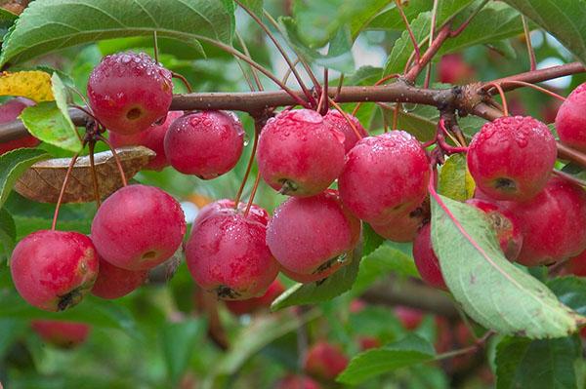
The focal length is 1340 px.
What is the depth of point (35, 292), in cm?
42.4
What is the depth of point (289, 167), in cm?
40.0
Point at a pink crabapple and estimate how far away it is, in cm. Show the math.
Location: (230, 253)
Edge pixels: (205, 213), (258, 295)
Apparent size = √((258 − 205)² + (295 − 213)²) = 98 px
True size ≈ 3.2 cm
Depth = focal length × true size ÷ apparent size = 1340 × 3.2 ÷ 98 = 43.8 cm
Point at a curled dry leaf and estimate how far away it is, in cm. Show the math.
Location: (81, 175)
Edge pixels: (16, 190), (153, 157)
Apparent size = √((153 − 16)² + (190 − 157)²) = 141 px
True size ≈ 4.9 cm
Depth = focal length × true size ÷ apparent size = 1340 × 4.9 ÷ 141 = 46.6 cm
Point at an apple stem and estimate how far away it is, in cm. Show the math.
Location: (248, 166)
Edge pixels: (236, 209), (259, 126)
Apparent size = √((259 − 236)² + (209 − 126)²) = 86 px
True size ≈ 2.9 cm
Depth = focal length × true size ÷ apparent size = 1340 × 2.9 ÷ 86 = 45.2 cm
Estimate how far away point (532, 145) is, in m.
0.402
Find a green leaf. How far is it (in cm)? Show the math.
Location: (492, 275)
Edge pixels: (432, 201), (549, 335)
Apparent size = √((549 − 432)² + (335 − 201)²) = 178 px
True size ≈ 5.1 cm
Depth = focal length × true size ÷ apparent size = 1340 × 5.1 ÷ 178 = 38.4 cm
